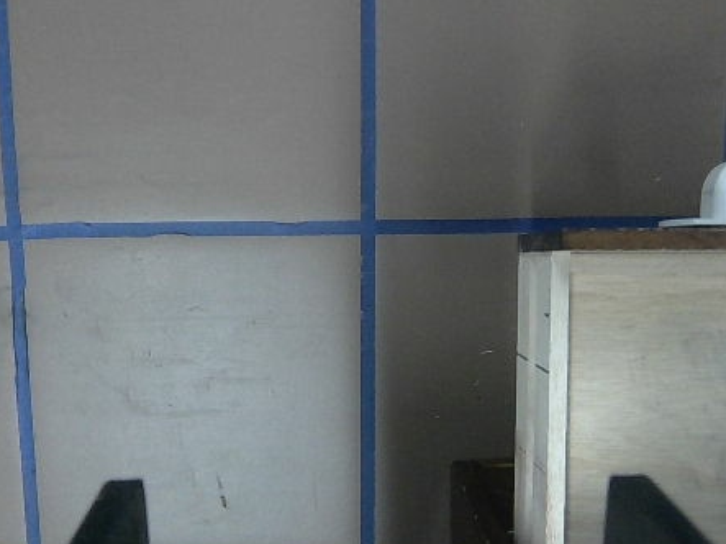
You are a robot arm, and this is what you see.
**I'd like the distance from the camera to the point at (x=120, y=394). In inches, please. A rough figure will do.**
20 inches

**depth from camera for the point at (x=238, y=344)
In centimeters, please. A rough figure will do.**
52 centimeters

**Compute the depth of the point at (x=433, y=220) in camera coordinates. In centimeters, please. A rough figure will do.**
52 centimeters

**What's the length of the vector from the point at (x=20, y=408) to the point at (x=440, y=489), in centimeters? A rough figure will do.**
30 centimeters

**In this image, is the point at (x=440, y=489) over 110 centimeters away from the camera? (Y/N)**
N

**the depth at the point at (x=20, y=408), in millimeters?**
517 millimeters

